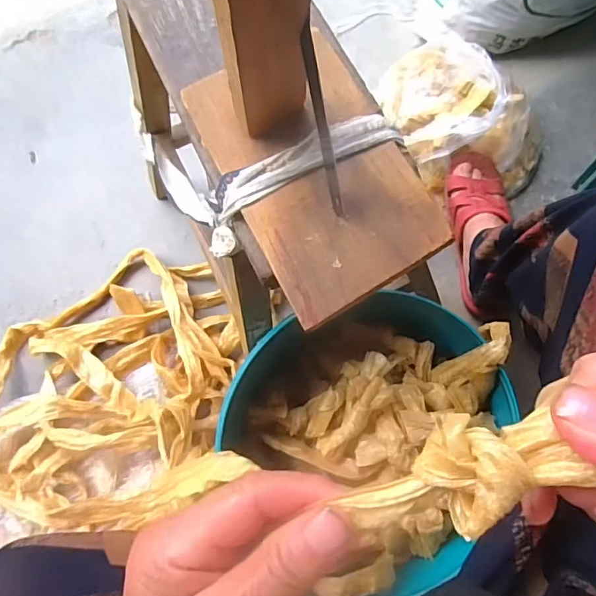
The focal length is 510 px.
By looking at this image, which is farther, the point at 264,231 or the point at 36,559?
the point at 36,559

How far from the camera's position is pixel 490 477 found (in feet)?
0.503

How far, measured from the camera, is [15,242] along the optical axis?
0.807 metres

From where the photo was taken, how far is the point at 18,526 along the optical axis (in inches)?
24.69

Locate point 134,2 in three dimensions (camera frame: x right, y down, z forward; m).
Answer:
(-0.112, -0.206, 0.361)

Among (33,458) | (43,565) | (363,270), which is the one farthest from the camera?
(33,458)

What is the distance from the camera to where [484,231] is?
637 mm

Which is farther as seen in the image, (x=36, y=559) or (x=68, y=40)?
(x=68, y=40)

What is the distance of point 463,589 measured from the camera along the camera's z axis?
31.6 cm

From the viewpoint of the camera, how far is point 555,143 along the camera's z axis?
2.532 feet

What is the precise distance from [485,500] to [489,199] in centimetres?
61.7

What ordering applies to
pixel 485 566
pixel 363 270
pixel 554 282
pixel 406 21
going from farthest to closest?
pixel 406 21
pixel 554 282
pixel 485 566
pixel 363 270

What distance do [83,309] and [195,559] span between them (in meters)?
0.633

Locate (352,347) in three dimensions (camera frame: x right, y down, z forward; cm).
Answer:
(6.1, 5.4, 55.4)

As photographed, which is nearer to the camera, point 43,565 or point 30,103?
point 43,565

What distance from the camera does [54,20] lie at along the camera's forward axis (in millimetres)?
902

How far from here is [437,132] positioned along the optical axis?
0.715 meters

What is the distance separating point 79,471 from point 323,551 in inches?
21.39

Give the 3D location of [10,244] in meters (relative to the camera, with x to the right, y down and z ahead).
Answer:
(-0.427, -0.082, 0.807)

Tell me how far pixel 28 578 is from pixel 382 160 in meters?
0.354

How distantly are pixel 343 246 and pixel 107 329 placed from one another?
52.8cm

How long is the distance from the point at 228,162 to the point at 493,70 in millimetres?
480

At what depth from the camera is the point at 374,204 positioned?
0.292m
